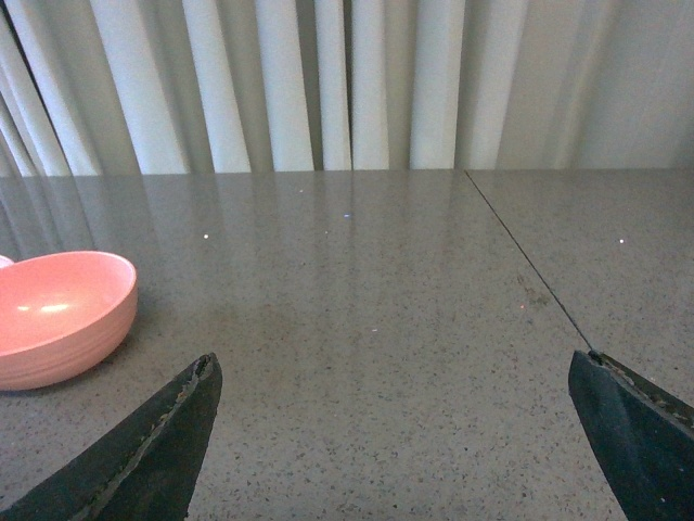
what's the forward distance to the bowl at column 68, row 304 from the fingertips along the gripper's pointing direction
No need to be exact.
0.22 metres more.
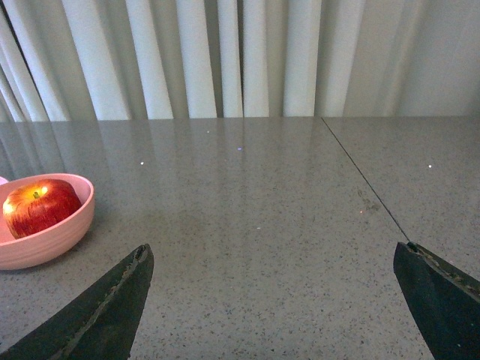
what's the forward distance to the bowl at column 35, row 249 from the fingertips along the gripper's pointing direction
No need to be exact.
0.12 metres more.
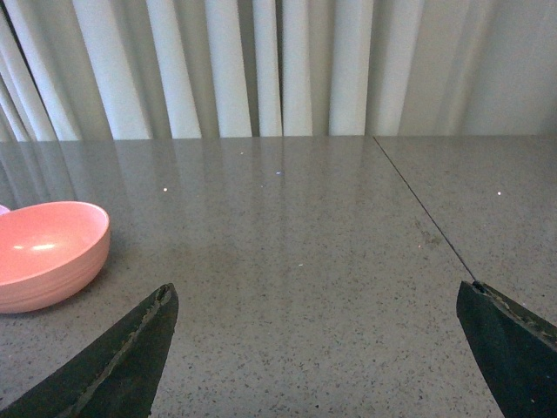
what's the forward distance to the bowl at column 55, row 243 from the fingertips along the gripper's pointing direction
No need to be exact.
0.22 metres more.
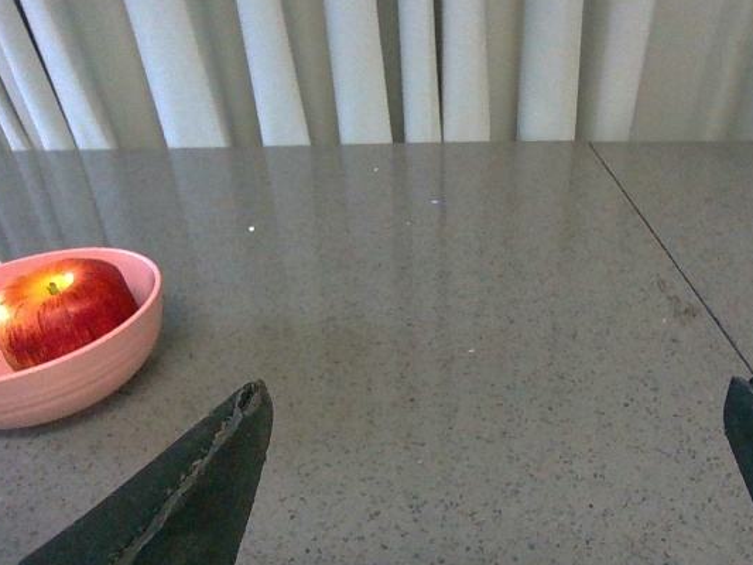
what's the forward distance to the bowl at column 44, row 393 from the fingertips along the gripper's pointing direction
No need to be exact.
0.12 metres more.
